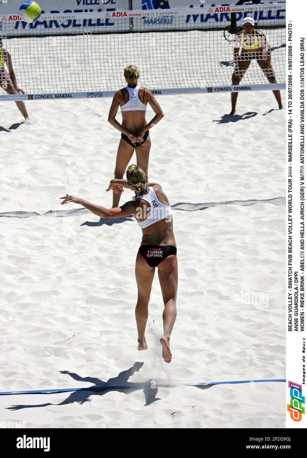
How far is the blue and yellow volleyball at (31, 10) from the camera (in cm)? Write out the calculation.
Endpoints: (18, 11), (41, 11)
True size ≈ 29.3 cm
Size in pixels = 41 − 18 = 23 px
Focal length ≈ 1120 px
Distance = focal length × true size / size in pixels = 1120 × 29.3 / 23 = 1426.8 cm
